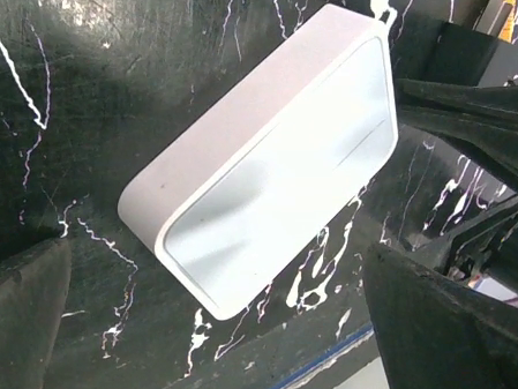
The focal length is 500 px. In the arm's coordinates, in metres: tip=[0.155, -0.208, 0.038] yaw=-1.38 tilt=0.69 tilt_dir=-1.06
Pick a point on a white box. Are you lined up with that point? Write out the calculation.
White box: pixel (229, 203)
Spot straight below the gripper: (201, 239)
Gap right in the image ≈ 0.011 m
Gap up in the image ≈ 0.008 m
Image right, in the arm's axes = (cos(yaw), sin(yaw)) = (cos(-1.38), sin(-1.38)) = (0.190, -0.982)
Image up, in the arm's axes = (-sin(yaw), cos(yaw)) = (0.982, 0.190)
Move = gap right · image right + gap up · image up = 0.011 · (0.190, -0.982) + 0.008 · (0.982, 0.190) = (0.010, -0.009) m
Target = tip + move = (0.155, -0.208) + (0.010, -0.009) = (0.165, -0.217) m
Distance to move = √(0.010² + (-0.009)²) = 0.013 m
Lined up (within 0.02 m)? 0.013 < 0.02, so yes
